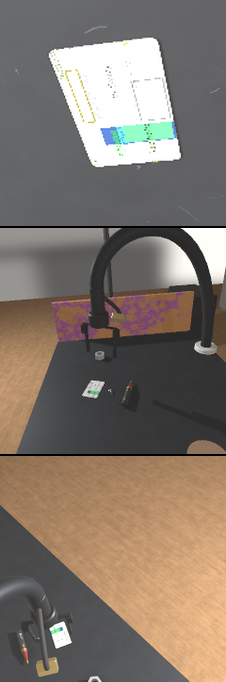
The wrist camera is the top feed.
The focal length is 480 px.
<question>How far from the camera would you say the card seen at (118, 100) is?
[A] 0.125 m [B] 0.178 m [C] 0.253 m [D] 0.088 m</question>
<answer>C</answer>
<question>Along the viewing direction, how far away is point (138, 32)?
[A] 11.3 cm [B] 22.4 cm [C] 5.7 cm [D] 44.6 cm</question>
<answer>B</answer>
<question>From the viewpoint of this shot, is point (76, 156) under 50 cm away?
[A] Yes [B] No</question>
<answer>A</answer>
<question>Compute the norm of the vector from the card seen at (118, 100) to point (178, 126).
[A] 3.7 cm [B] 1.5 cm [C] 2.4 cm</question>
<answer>A</answer>
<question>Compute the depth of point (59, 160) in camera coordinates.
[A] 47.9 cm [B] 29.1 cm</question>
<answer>B</answer>
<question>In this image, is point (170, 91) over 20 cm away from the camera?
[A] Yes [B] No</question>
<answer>A</answer>
